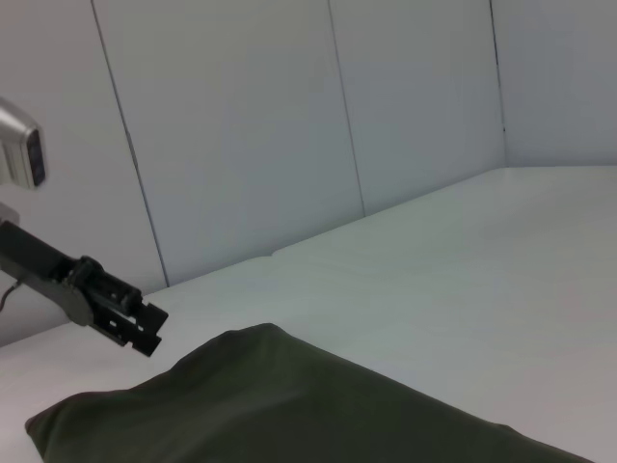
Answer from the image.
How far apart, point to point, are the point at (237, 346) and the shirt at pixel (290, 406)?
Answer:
~4.1 inches
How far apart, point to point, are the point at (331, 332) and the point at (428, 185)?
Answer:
~24.9 inches
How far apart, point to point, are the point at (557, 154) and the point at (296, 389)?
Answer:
~34.3 inches
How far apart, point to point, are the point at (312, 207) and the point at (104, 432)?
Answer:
~24.1 inches
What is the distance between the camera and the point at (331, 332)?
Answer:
~22.7 inches
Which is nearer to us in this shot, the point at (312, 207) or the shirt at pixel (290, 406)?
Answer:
The shirt at pixel (290, 406)
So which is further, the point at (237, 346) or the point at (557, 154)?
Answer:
The point at (557, 154)
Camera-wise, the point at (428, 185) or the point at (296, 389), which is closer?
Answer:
The point at (296, 389)
